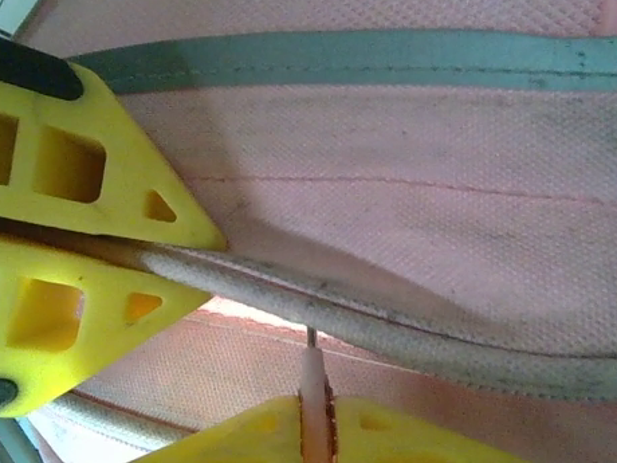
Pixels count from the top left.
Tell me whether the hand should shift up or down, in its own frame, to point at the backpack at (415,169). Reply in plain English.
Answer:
For pointing at the backpack at (415,169), the required vertical shift in the tool frame is up.
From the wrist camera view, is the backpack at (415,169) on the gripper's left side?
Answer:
no
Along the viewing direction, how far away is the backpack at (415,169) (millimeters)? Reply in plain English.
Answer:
Along the camera's viewing axis, the backpack at (415,169) is 90mm out.
